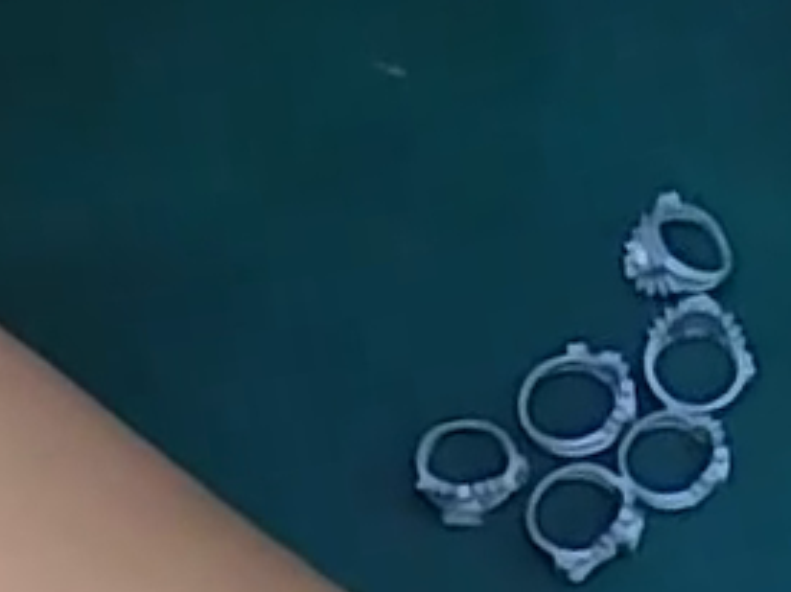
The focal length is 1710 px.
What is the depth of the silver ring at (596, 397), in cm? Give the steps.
Edge pixels: (515, 404), (637, 405)
Real size ≈ 2.5 cm
Size in pixels = sqrt((637 - 515)^2 + (405 - 404)^2) = 122 px
Distance = focal length * real size / size in pixels = 1710 * 2.5 / 122 = 35.0 cm
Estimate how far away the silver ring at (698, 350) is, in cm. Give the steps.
Edge pixels: (698, 295), (698, 418)
Real size ≈ 2.5 cm
Size in pixels = 418 - 295 = 123 px
Distance = focal length * real size / size in pixels = 1710 * 2.5 / 123 = 34.8 cm
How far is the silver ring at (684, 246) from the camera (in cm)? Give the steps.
Edge pixels: (622, 252), (732, 252)
Real size ≈ 2.3 cm
Size in pixels = 732 - 622 = 110 px
Distance = focal length * real size / size in pixels = 1710 * 2.3 / 110 = 35.8 cm
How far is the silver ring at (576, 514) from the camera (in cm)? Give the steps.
Edge pixels: (549, 468), (611, 564)
Real size ≈ 2.3 cm
Size in pixels = sqrt((611 - 549)^2 + (564 - 468)^2) = 114 px
Distance = focal length * real size / size in pixels = 1710 * 2.3 / 114 = 34.5 cm
